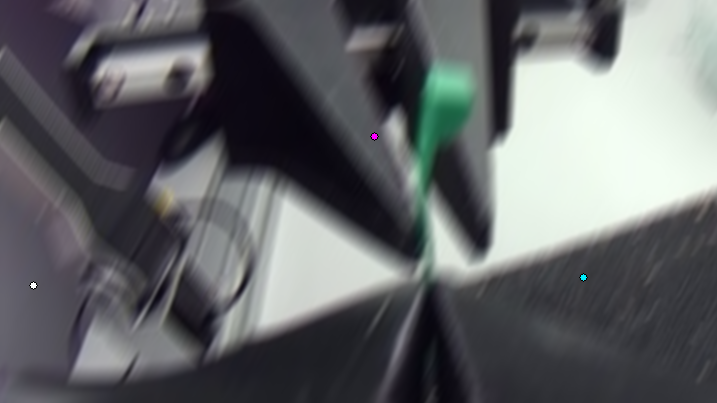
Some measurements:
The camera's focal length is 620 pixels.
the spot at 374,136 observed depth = 11.1cm
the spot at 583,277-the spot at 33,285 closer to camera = the spot at 583,277
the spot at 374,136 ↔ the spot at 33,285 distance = 149.7cm
